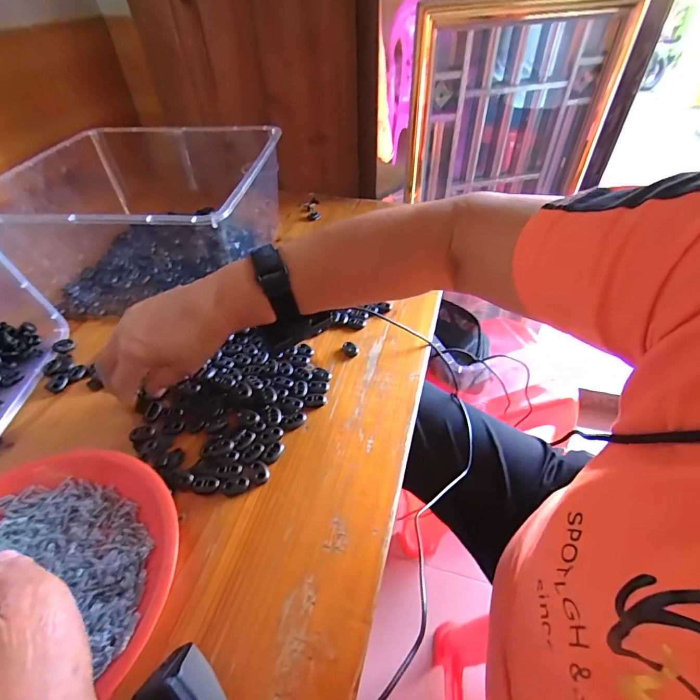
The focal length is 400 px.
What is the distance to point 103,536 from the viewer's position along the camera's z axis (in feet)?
0.983

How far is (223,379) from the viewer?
40.1 cm

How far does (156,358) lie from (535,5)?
69.8 cm

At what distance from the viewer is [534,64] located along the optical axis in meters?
0.707

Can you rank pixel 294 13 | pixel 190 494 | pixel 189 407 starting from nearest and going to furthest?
pixel 190 494
pixel 189 407
pixel 294 13

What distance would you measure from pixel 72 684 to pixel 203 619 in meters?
0.101

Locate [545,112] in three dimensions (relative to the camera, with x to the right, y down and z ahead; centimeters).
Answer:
(87.0, -105.8, 176.9)

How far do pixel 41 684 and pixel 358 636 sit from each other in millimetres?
173

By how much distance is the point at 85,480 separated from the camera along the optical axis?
1.063 feet

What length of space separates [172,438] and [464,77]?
66.9cm

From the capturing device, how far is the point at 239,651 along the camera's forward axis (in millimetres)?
251

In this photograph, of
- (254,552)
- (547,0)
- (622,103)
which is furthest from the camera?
(622,103)

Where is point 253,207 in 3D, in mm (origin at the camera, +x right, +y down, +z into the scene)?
(-161, -239, 664)

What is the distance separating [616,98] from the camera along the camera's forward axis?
71.8 centimetres

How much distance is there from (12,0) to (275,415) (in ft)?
3.915

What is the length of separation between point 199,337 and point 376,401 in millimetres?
176

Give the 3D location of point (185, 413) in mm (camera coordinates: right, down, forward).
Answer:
(-161, 62, 389)

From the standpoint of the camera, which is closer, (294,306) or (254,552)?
(254,552)

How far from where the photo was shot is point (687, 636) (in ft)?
0.547

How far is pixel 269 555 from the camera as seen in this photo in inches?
11.65

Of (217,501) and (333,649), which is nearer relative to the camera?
(333,649)

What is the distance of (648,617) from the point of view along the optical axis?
0.585 feet

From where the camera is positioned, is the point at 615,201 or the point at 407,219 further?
the point at 407,219
